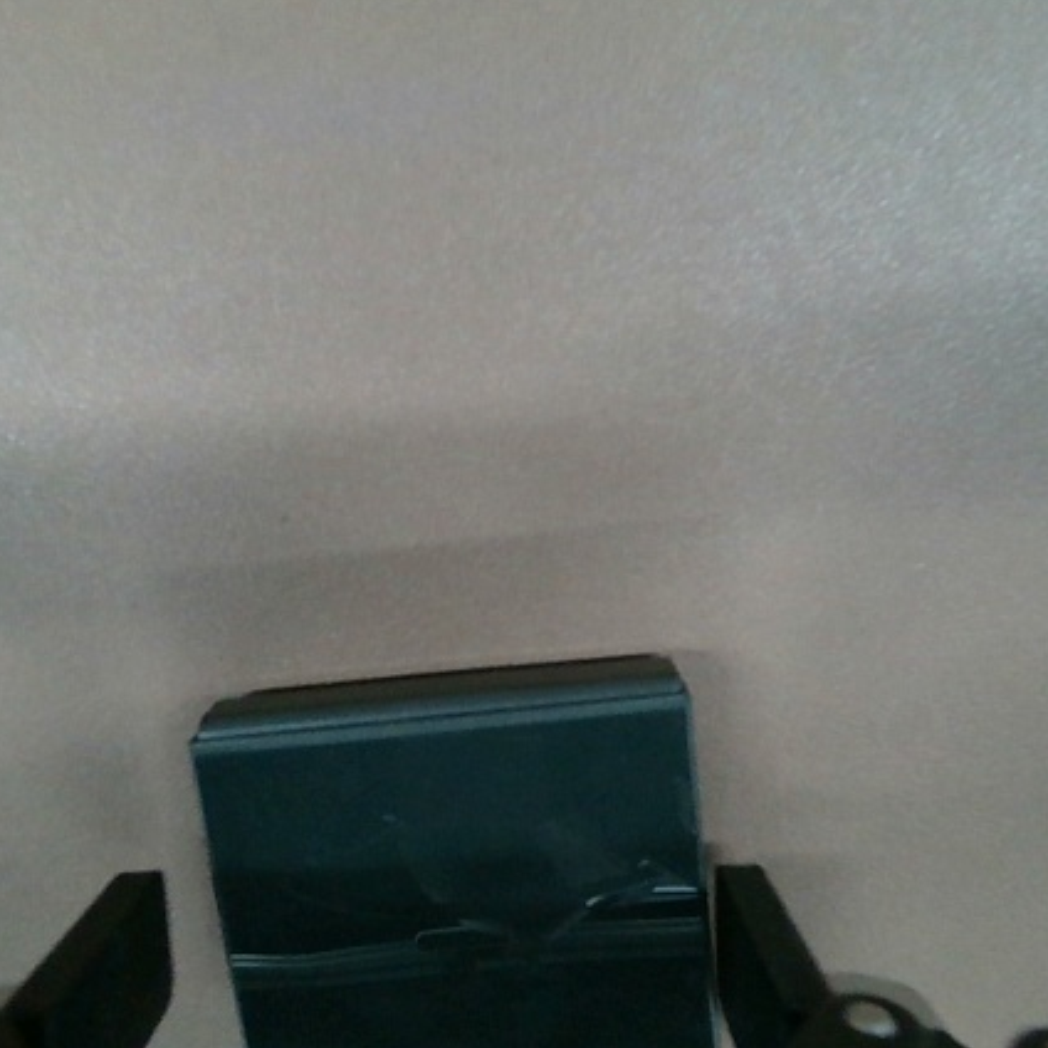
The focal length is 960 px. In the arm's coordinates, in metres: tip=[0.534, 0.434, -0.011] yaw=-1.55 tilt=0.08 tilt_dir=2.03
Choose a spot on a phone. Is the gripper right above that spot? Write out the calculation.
Phone: pixel (451, 895)
Going straight down, the gripper lands at: (442, 888)
Error right in the picture ≈ 0.005 m
Error up in the picture ≈ 0.013 m
Picture right, in the arm's axes = (cos(yaw), sin(yaw)) = (cos(-1.55), sin(-1.55)) = (0.021, -1.000)
Picture up, in the arm's axes = (-sin(yaw), cos(yaw)) = (1.000, 0.021)
Move = error right × picture right + error up × picture up = 0.005 × (0.021, -1.000) + 0.013 × (1.000, 0.021) = (0.013, -0.005) m
Target = tip + move = (0.534, 0.434) + (0.013, -0.005) = (0.547, 0.429) m
Length of the move = √(0.013² + (-0.005)²) = 0.014 m
Lined up (within 0.02 m)? 0.014 < 0.02, so yes
